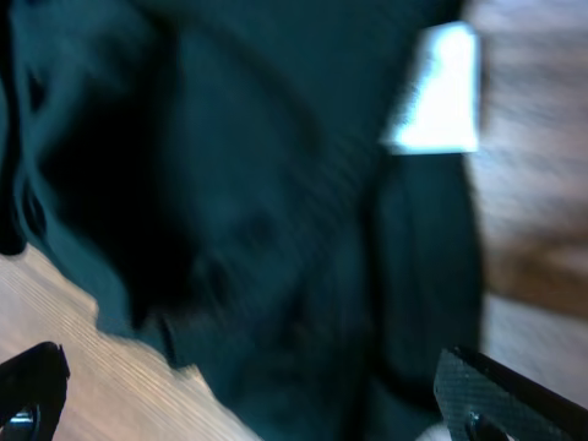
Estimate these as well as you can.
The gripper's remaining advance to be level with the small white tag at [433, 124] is 28mm.
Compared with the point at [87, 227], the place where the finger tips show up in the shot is lower.
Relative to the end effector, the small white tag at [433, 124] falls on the right.
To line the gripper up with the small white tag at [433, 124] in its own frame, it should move 45mm right and 52mm up.
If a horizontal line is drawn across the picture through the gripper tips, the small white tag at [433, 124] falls above it.
